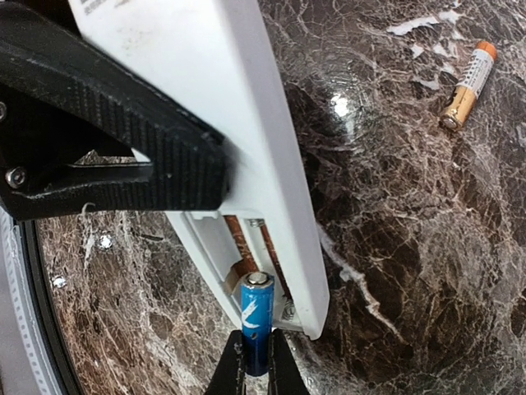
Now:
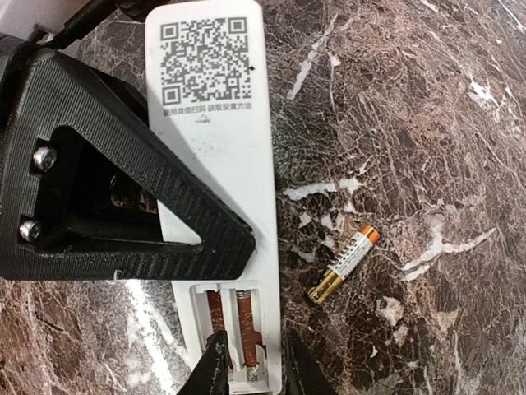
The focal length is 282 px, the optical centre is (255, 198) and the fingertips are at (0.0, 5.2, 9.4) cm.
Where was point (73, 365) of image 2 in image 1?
[175, 278]
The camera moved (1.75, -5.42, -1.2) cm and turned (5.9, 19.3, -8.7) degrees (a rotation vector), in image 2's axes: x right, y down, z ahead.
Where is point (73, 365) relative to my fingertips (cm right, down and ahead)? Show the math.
Match in image 1: (175, 278)
Lens distortion: too large to triangulate
Depth: about 12.1 cm
Right of the camera: about -10.7 cm
Down from the camera: about 9.8 cm
Offset = (right, down, depth) - fingertips = (-10.7, 9.8, 12.1) - (0.0, 5.2, 9.4) = (-10.7, 4.6, 2.7) cm
Between the fingers? no
